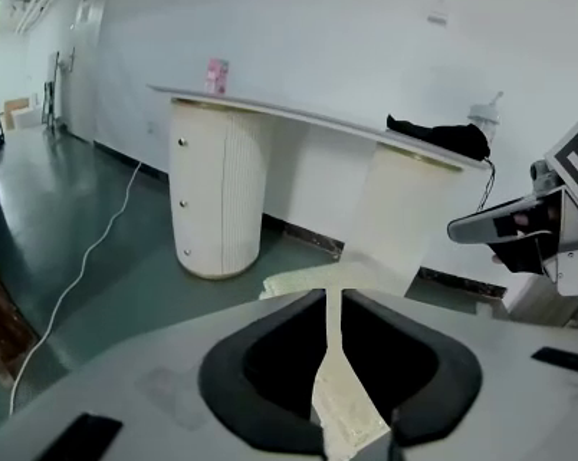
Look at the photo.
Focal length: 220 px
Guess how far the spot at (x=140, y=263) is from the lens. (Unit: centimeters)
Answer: The distance between the lens and the spot at (x=140, y=263) is 93.7 centimeters.
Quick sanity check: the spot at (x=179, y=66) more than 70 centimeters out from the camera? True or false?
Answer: true
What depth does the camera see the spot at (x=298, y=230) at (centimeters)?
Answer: The spot at (x=298, y=230) is at a depth of 126.1 centimeters.
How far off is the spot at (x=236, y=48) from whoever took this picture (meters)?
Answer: In camera coordinates, the spot at (x=236, y=48) has a depth of 0.911 meters.
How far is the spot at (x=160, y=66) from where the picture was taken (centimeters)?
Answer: The spot at (x=160, y=66) appears at a camera distance of 115.1 centimeters.
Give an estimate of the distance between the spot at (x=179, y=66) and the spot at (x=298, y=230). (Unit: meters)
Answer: The distance of the spot at (x=179, y=66) from the spot at (x=298, y=230) is about 1.279 meters.
